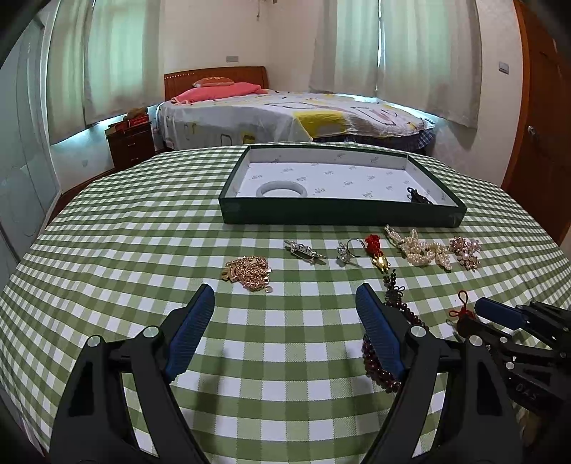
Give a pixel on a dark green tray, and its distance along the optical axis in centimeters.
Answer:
[339,216], 24.3 centimeters

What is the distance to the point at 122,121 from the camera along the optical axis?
4.953ft

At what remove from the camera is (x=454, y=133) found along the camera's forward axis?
1.205 m

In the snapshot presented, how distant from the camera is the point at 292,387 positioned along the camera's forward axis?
0.114 meters

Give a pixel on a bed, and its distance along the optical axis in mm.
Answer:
[286,114], 584 mm

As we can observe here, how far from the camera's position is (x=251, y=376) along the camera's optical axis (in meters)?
0.120

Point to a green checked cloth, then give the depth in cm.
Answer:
[107,250], 20.8 cm

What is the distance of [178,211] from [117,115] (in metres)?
2.258

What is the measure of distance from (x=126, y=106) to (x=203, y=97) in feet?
2.818

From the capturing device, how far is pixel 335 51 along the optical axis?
60.08 inches

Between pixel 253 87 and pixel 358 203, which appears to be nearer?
pixel 358 203

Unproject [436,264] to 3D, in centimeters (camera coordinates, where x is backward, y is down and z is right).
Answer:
(-19.8, 3.7, 16.5)

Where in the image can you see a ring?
[348,252]

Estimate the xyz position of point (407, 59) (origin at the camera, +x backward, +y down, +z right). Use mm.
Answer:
(-1122, -1334, 949)

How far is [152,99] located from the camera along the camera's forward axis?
5.405ft

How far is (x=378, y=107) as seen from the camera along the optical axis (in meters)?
1.248

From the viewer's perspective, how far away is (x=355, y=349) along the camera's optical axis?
0.135 m

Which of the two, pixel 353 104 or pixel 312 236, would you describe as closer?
pixel 312 236

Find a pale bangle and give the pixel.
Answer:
[282, 186]

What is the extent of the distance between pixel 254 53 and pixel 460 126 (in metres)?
2.555

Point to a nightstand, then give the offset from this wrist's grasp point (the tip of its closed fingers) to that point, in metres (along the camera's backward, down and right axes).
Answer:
[132, 143], offset (-1.419, -0.838, -1.414)

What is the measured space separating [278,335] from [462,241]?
237 mm

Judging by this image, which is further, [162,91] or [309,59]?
[309,59]
